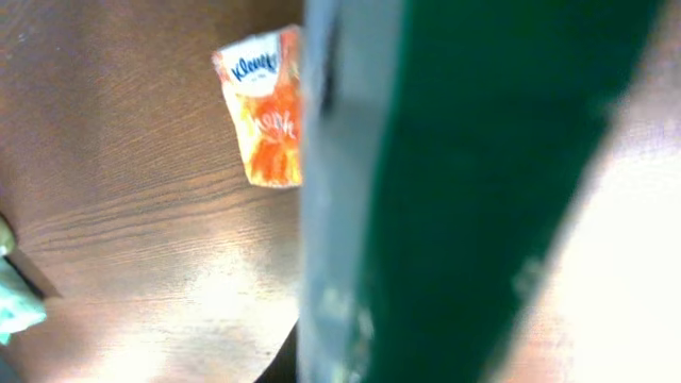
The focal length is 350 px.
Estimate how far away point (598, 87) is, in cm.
14.3
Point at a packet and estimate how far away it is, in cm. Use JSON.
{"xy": [256, 62], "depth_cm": 16.6}
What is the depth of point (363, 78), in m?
0.171
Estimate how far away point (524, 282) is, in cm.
18.2
